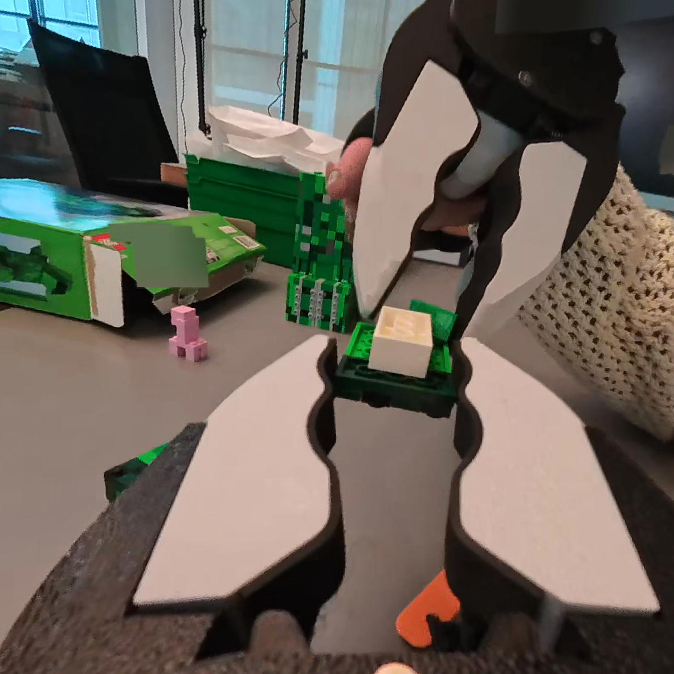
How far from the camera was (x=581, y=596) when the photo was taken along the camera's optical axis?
0.185ft

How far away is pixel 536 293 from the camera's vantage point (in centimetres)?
28.2

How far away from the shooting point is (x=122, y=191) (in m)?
1.19

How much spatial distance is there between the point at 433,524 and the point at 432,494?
0.079 feet

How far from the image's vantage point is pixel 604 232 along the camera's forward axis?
0.25 metres

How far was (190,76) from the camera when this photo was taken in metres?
4.18

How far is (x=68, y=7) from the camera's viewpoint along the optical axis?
422.2 cm

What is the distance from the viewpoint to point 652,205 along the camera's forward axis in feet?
11.41

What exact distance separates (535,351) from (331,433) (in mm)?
452

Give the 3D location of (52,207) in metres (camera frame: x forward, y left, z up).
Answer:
(0.482, 0.260, 0.116)

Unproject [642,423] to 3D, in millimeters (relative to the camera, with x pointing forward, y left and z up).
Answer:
(310, -229, -65)

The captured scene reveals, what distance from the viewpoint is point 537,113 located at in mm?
174

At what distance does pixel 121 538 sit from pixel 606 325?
28.9 cm

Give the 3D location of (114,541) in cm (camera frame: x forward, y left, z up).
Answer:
(7.2, 3.3, -3.2)

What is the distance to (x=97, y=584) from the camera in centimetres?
6.6

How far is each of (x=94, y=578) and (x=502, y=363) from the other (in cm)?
9.0
